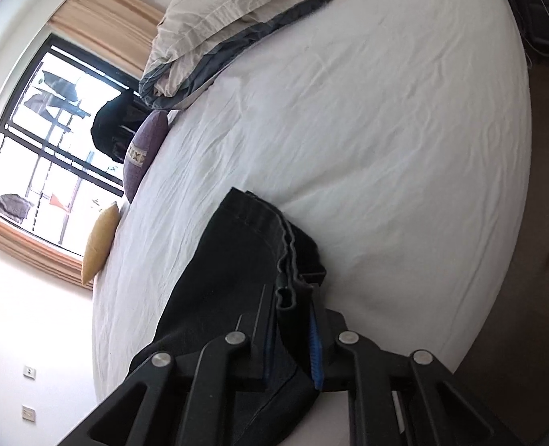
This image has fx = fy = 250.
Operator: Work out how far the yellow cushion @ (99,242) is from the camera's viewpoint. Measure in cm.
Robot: 94.8
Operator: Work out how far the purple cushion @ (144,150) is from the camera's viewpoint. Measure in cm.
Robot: 91.9
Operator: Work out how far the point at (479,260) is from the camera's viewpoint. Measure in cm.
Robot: 10.5
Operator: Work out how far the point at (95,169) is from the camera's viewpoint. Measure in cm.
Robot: 200.8
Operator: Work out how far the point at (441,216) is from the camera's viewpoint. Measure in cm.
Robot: 12.7
